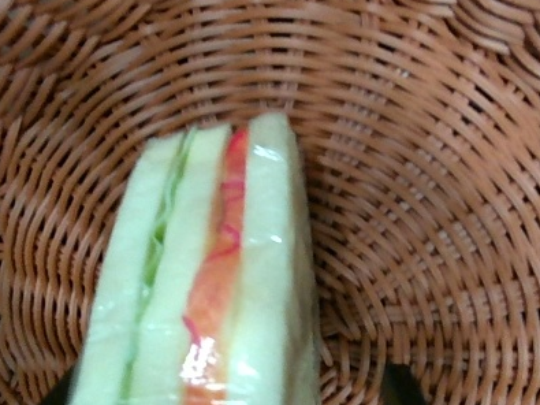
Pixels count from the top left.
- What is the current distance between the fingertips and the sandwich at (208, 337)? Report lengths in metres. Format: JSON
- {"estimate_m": 0.052}
